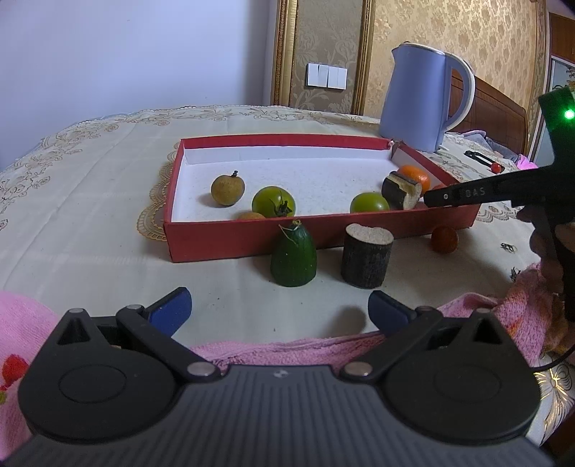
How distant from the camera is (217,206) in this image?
23.6 centimetres

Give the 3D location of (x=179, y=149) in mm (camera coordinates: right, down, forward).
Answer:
(-110, -85, 271)

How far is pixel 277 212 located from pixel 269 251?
0.03m

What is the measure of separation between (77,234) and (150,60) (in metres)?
0.84

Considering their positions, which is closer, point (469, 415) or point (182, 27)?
point (469, 415)

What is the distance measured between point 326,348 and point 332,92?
1019 mm

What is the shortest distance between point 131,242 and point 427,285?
0.23m

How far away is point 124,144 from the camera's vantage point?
38.2 cm

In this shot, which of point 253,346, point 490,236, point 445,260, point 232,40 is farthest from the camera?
point 232,40

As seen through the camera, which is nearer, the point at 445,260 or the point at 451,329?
the point at 451,329

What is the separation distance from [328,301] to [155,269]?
0.12 meters

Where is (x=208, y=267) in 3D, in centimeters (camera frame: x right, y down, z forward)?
(-4.8, 2.7, 17.5)

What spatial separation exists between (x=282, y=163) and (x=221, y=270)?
191 mm

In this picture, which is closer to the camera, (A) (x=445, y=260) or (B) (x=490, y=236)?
(A) (x=445, y=260)

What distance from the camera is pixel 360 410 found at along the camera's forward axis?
0.04 metres

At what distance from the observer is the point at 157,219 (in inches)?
8.50

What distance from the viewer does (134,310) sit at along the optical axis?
87 mm

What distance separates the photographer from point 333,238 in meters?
0.19

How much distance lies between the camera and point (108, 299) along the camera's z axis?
0.459 ft

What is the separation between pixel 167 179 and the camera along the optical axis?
0.915ft

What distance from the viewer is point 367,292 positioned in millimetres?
168

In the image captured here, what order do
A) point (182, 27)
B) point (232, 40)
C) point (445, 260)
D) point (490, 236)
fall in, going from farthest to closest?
point (232, 40) → point (182, 27) → point (490, 236) → point (445, 260)

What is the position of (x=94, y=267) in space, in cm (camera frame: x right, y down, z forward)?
(-13.5, 3.0, 16.0)
